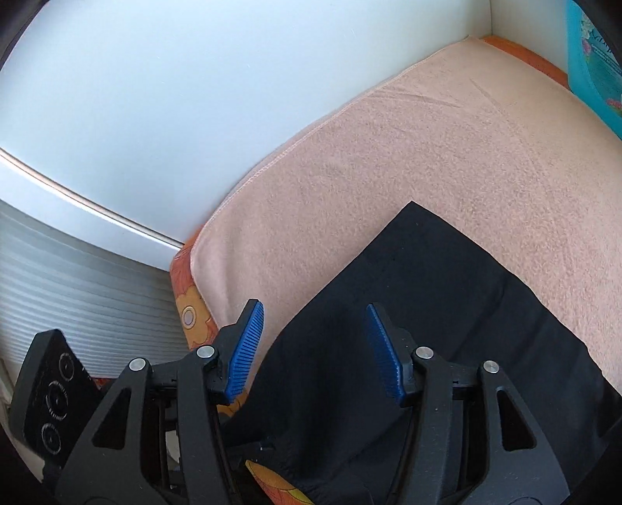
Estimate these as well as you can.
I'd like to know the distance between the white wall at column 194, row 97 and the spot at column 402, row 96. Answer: I get 20.1 centimeters.
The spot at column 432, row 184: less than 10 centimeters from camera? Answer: No
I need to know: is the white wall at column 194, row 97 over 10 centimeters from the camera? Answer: Yes
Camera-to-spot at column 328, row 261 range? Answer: 17.2 centimeters.
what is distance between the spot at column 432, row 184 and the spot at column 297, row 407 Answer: Around 18.6 centimeters.
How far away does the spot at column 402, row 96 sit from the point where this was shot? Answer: It's 20.3 centimeters away.
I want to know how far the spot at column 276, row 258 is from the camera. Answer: Depth: 19.0 centimeters.
